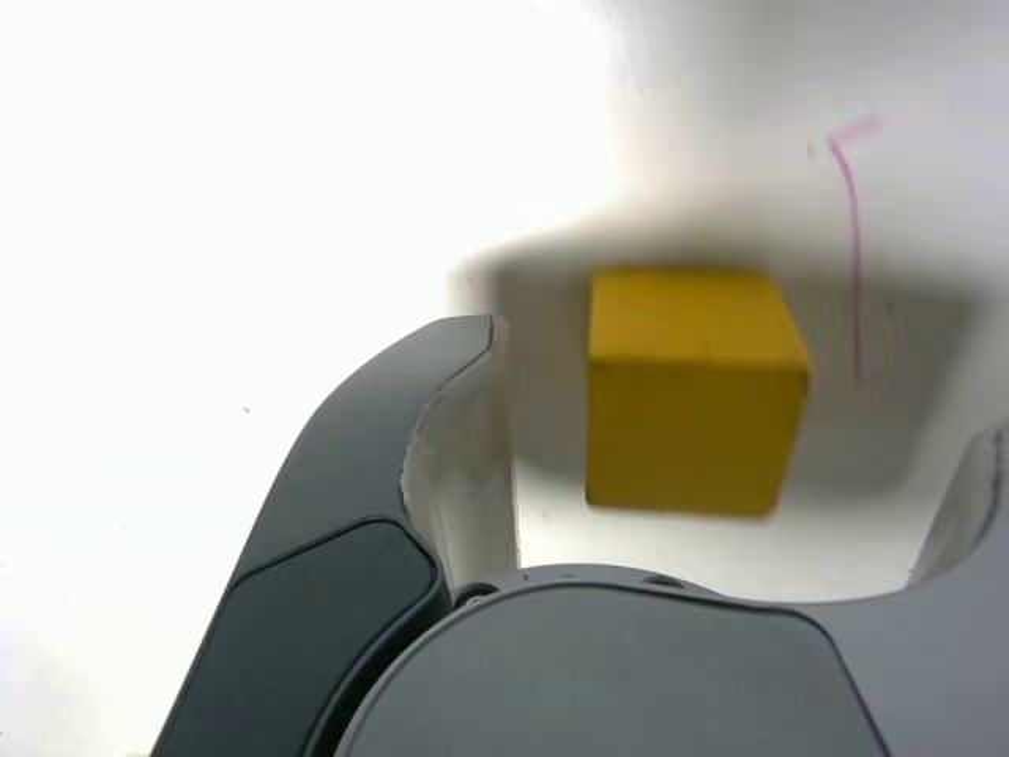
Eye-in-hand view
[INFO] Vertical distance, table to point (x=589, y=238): 0 mm
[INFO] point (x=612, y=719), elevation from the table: 111 mm
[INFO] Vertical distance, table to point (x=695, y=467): 41 mm
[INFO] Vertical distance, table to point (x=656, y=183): 0 mm
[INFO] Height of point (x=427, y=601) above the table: 99 mm
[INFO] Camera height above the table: 137 mm
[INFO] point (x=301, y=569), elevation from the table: 96 mm
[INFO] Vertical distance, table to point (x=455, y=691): 110 mm
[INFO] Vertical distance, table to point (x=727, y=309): 18 mm
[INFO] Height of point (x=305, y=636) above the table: 104 mm
